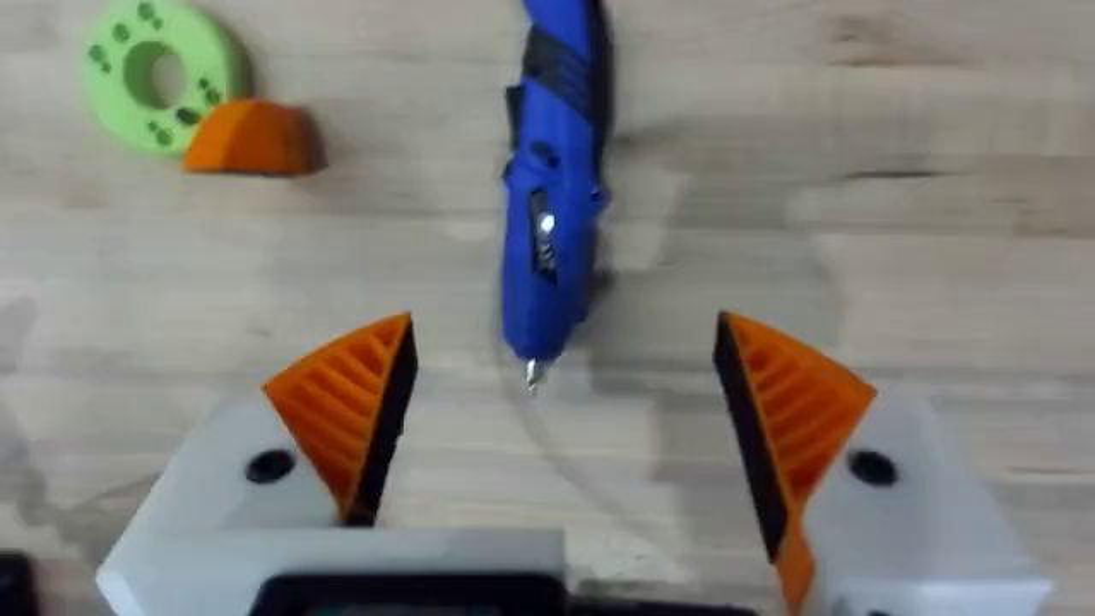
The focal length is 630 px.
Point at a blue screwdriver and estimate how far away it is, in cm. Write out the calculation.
Location: (555, 180)
Endpoints: (504, 190), (604, 194)
Apparent size = √((604 - 504)² + (194 - 190)²) = 100 px
Actual size ≈ 5.3 cm
Distance = focal length × actual size / apparent size = 630 × 5.3 / 100 = 33.4 cm
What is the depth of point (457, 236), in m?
0.374
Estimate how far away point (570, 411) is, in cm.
38.7
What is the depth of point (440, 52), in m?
0.357
